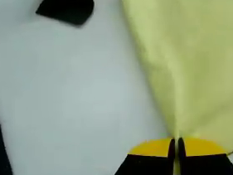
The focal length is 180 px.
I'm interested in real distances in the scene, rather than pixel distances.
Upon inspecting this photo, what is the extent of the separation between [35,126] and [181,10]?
20.5 centimetres

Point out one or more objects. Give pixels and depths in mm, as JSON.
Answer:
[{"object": "white table", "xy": [57, 101], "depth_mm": 174}, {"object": "yellow sweatshirt", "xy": [231, 35], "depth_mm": 149}]

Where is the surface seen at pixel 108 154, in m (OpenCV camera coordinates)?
(-0.010, 0.059, 0.151)

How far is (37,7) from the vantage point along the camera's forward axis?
223 mm

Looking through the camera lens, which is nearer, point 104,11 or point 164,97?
point 164,97

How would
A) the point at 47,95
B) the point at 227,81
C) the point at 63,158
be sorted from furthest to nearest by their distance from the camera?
1. the point at 47,95
2. the point at 63,158
3. the point at 227,81

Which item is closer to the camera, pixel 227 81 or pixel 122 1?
pixel 227 81

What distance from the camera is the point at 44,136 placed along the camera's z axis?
0.167 m

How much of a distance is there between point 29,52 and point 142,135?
16.3 cm

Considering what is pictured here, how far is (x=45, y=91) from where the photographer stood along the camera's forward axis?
180 mm

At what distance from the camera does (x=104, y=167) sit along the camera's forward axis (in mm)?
149

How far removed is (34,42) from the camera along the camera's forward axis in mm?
202

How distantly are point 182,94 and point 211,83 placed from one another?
29 mm

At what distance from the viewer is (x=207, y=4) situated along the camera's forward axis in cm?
16.8

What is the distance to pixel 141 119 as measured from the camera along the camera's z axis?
6.03 inches

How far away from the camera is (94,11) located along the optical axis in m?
0.198

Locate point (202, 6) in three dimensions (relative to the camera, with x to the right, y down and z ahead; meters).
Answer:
(0.096, -0.094, 0.169)
